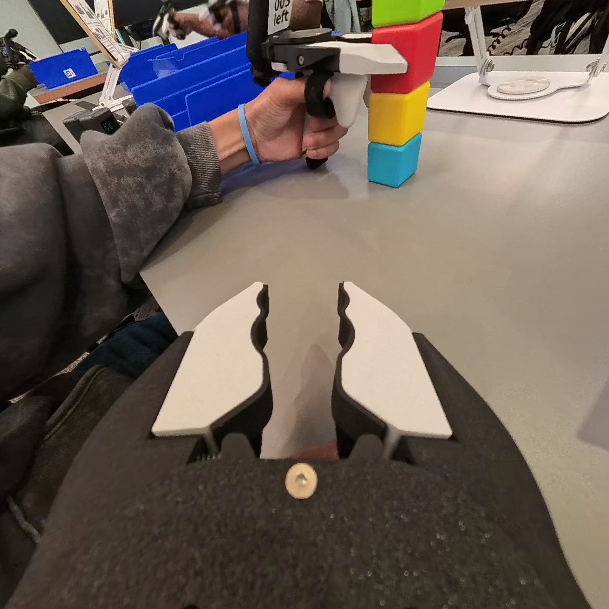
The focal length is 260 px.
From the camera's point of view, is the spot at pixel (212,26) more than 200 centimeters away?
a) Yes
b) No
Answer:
b
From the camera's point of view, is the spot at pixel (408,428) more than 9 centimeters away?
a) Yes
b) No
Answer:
b
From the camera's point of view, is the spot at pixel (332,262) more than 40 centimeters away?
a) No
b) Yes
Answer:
a
